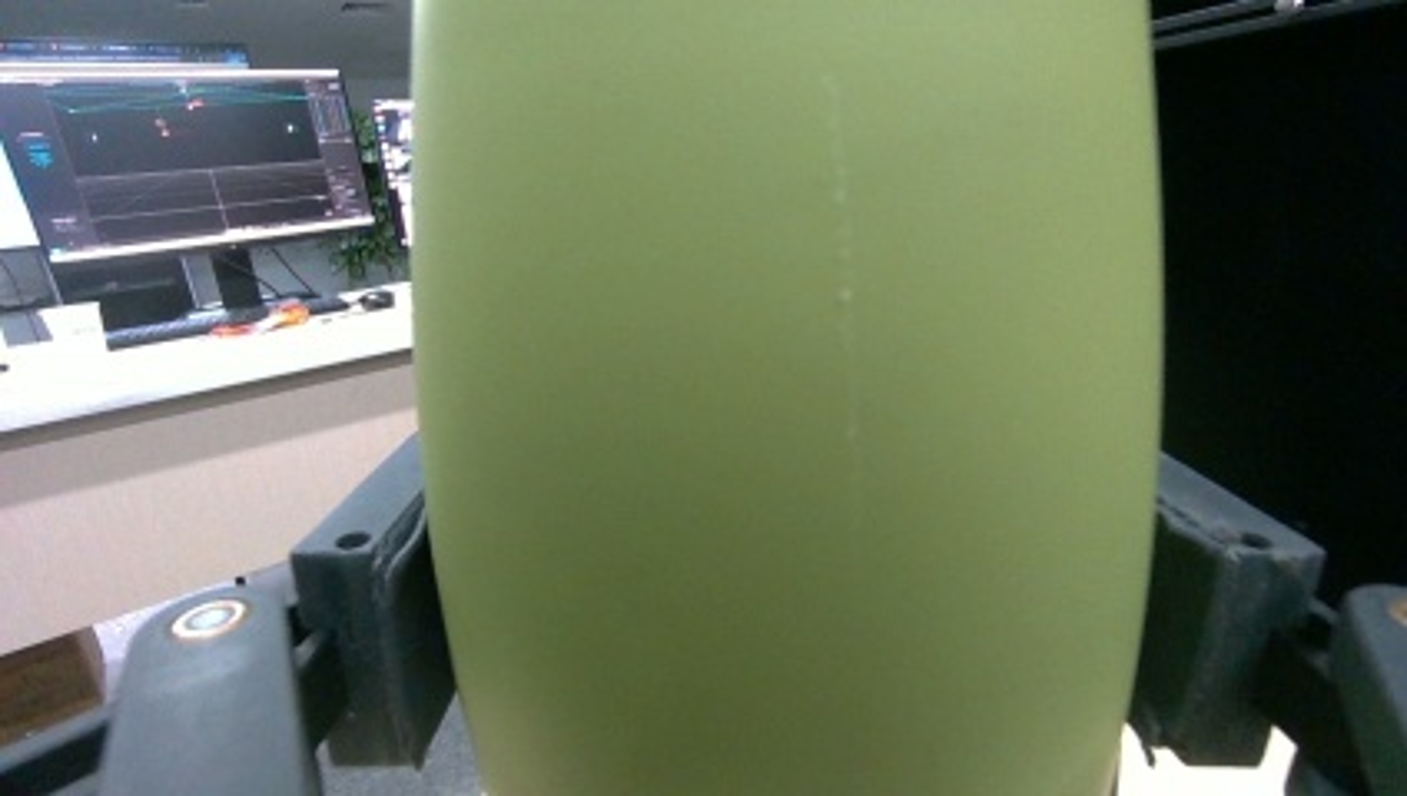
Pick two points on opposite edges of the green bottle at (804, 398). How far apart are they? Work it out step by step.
Real size: about 6.2 cm
Endpoints: (423, 398), (1156, 398)
Size in pixels = 1156 - 423 = 733 px
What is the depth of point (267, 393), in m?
1.267
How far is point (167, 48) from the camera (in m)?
3.195
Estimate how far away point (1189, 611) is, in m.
0.072
